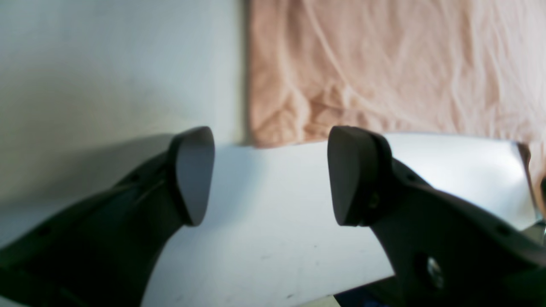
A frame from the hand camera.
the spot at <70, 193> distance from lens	107mm
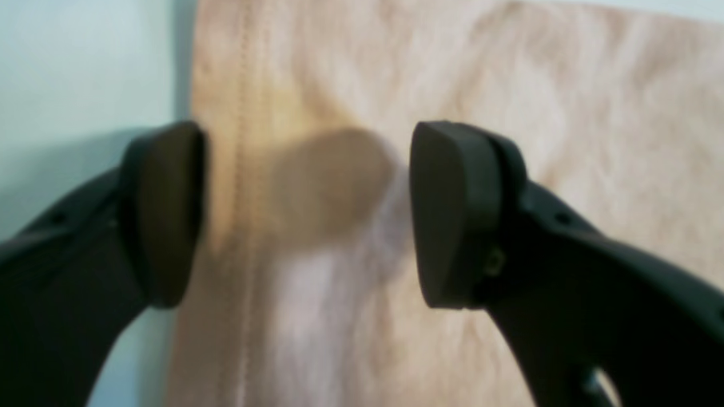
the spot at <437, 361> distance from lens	119mm
